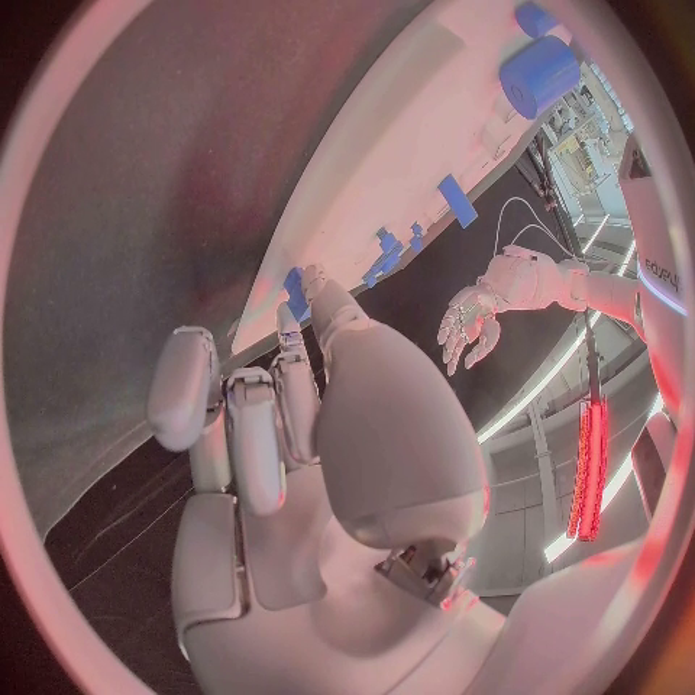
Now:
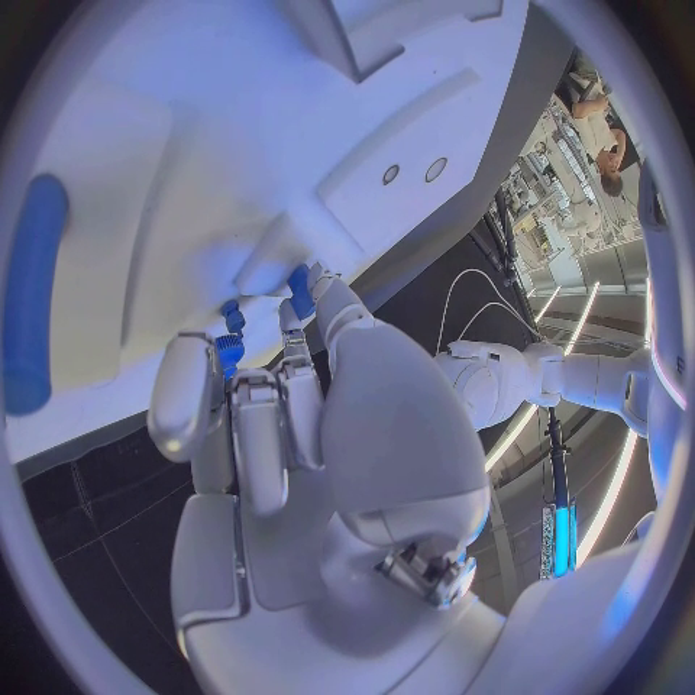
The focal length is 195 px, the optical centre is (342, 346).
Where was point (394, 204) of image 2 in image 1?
[477, 176]
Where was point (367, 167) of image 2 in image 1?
[475, 170]
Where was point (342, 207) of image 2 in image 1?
[462, 184]
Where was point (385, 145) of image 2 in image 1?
[483, 162]
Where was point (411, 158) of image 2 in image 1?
[489, 161]
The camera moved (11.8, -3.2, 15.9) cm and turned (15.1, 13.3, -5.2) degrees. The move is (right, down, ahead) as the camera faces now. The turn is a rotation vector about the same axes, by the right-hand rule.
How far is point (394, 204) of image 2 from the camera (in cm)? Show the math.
Match in image 1: (477, 176)
Lens distortion: too large to triangulate
Depth by eye ≈ 13.4 cm
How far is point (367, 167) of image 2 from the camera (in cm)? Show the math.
Match in image 1: (475, 170)
Lens distortion: too large to triangulate
Depth by eye ≈ 8.6 cm
